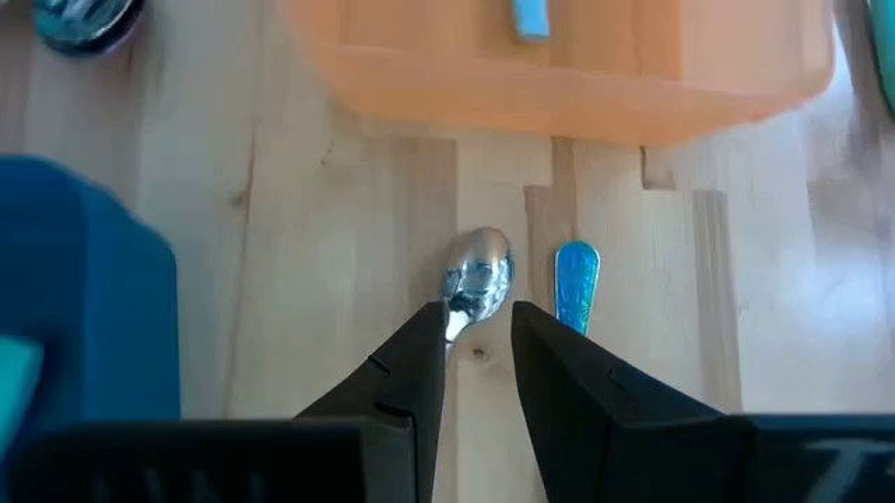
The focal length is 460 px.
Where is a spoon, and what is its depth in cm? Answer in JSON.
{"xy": [477, 281], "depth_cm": 19.4}
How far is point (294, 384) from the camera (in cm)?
18.5
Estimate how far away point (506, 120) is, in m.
0.193
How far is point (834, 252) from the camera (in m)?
0.221
